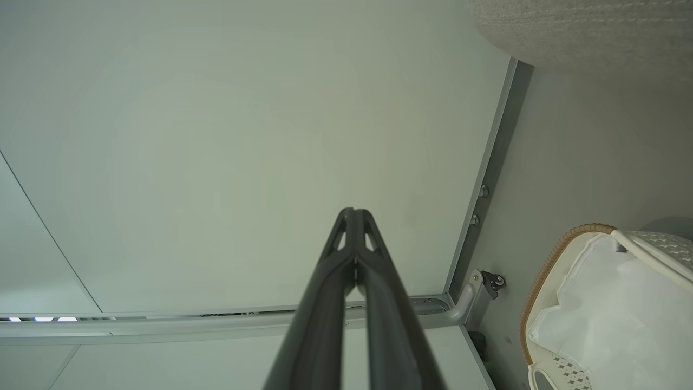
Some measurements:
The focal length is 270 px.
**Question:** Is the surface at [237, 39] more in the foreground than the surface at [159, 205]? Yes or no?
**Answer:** Yes.

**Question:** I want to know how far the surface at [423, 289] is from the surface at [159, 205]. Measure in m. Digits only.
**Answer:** 0.832

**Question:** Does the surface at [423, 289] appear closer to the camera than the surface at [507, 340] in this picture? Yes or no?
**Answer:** No.

